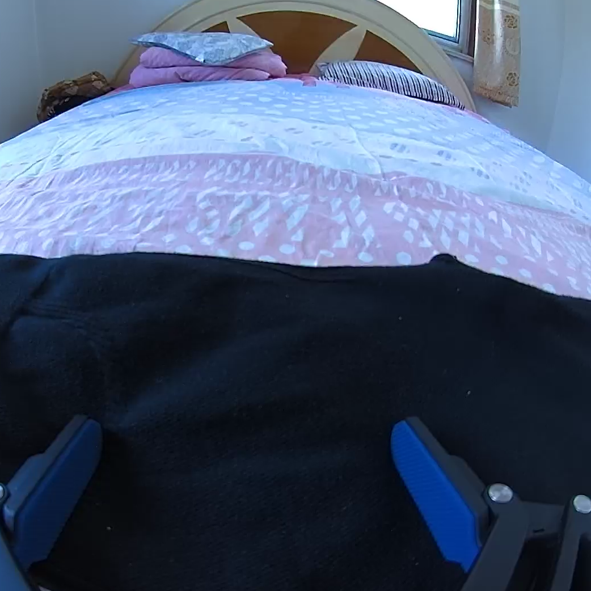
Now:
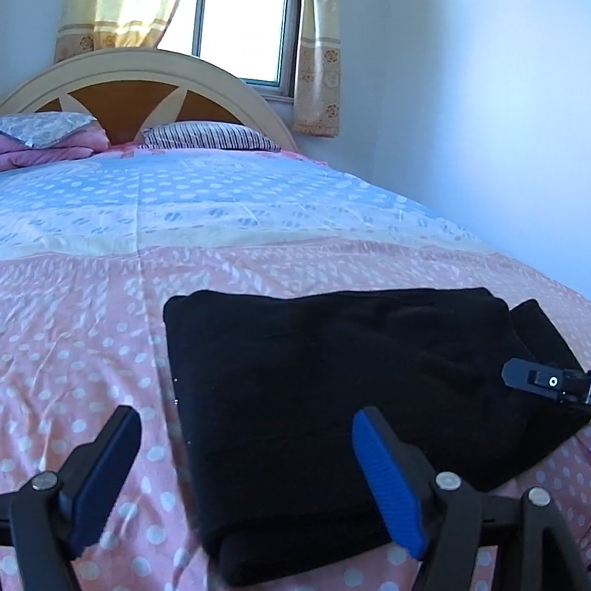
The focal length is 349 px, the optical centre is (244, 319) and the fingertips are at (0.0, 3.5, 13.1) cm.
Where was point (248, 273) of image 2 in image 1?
[520, 230]
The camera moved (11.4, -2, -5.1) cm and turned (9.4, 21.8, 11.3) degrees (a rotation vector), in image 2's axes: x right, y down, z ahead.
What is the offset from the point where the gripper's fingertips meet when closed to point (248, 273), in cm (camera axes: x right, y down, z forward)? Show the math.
Same point in image 1: (520, 230)
Lens distortion: too large to triangulate
Depth by eye ≈ 34.9 cm
Right of the camera = (x − centre x) × depth / focal length = (248 − 244) × 34.9 / 349 = 0.4 cm
Down from the camera = (y − centre y) × depth / focal length = (273 − 319) × 34.9 / 349 = -4.6 cm
Offset = (right, down, depth) − fingertips = (0.4, -4.6, 34.9) − (0.0, 3.5, 13.1) = (0.4, -8.1, 21.8) cm
If I closed now, would that point be between the fingertips? no
